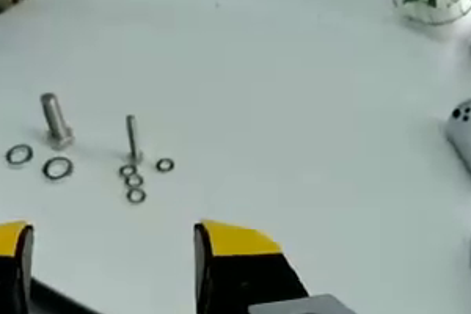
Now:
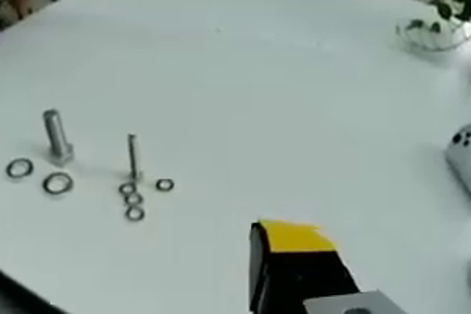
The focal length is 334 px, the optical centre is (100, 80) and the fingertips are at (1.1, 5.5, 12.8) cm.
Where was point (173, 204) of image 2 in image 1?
[174, 185]
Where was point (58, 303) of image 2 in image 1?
[56, 286]
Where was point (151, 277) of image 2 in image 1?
[153, 259]
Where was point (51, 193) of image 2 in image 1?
[51, 178]
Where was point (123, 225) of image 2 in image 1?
[124, 208]
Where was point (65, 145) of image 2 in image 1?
[63, 129]
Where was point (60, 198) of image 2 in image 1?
[61, 183]
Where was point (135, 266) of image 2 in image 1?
[137, 248]
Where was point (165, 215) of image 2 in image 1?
[166, 196]
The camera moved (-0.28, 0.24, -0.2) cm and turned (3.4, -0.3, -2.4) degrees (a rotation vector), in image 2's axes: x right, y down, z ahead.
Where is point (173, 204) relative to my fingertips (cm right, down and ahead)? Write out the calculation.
Match in image 1: (174, 185)
Lens distortion: too large to triangulate
Depth by eye: about 31.1 cm
Right of the camera: about 7.3 cm
Down from the camera: about 12.5 cm
From the fingertips = (right, down, depth) - fingertips = (7.3, 12.5, 31.1) - (1.1, 5.5, 12.8) = (6.2, 7.0, 18.3) cm
Is that point where the fingertips would close? no
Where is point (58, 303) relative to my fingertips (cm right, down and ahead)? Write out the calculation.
Match in image 1: (56, 286)
Lens distortion: too large to triangulate
Depth by eye: about 23.4 cm
Right of the camera: about -3.5 cm
Down from the camera: about 18.9 cm
From the fingertips = (right, down, depth) - fingertips = (-3.5, 18.9, 23.4) - (1.1, 5.5, 12.8) = (-4.6, 13.4, 10.6) cm
Is that point where the fingertips would close? no
